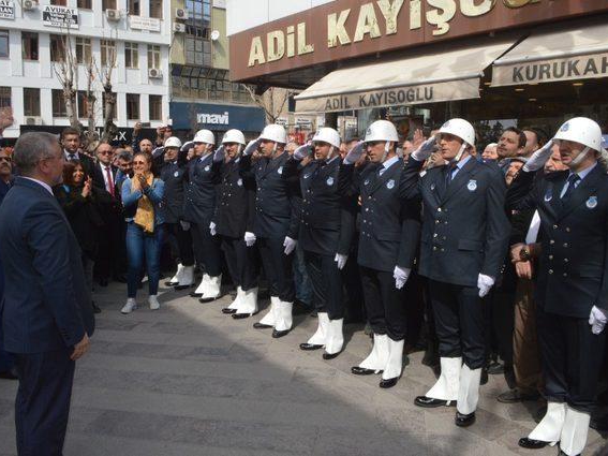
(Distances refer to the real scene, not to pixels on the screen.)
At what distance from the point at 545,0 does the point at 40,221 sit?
6.54 metres

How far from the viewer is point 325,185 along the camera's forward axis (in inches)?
230

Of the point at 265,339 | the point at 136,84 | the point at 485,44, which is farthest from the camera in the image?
the point at 136,84

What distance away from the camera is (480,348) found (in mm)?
4320

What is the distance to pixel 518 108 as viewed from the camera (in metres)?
9.07

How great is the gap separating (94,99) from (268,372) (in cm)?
2885

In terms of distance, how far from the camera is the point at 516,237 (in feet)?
16.1

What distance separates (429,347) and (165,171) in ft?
15.8

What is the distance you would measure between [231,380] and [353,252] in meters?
2.16

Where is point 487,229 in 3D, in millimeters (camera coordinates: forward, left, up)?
(4258, -1316, -8)

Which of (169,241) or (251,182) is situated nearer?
(251,182)

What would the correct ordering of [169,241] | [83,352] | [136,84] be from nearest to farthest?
[83,352] < [169,241] < [136,84]

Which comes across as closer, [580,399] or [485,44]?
[580,399]

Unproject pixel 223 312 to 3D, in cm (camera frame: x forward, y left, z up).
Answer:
(750, 102, -108)

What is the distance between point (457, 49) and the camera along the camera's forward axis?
27.4 feet

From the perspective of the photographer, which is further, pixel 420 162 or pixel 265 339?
pixel 265 339

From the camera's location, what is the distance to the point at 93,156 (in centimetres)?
1018

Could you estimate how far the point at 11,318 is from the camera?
3.17 metres

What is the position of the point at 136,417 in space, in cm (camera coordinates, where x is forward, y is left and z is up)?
(451, 128, -145)

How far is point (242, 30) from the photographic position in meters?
12.0

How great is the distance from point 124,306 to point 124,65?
110 feet

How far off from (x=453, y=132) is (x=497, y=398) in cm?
221

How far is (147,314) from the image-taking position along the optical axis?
745 centimetres
